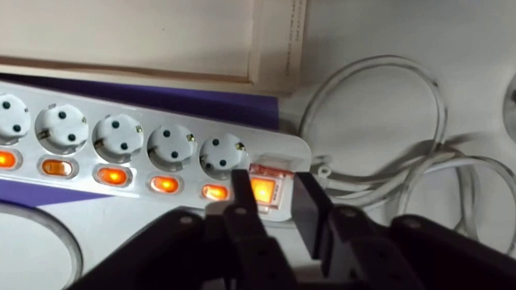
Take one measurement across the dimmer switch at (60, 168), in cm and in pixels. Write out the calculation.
Real size ≈ 2.3 cm
Endpoints: (41, 166), (72, 170)
Size in the image = √((72 - 41)² + (170 - 166)²) = 31 px
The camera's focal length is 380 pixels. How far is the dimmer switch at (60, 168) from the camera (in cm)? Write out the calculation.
Distance = focal length × real size / size in the image = 380 × 2.3 / 31 = 28.2 cm
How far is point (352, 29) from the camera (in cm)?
34.1
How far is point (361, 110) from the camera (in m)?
0.357
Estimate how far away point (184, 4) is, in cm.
31.3
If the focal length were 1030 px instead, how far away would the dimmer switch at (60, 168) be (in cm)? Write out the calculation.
Distance = focal length × real size / size in the image = 1030 × 2.3 / 31 = 76.4 cm
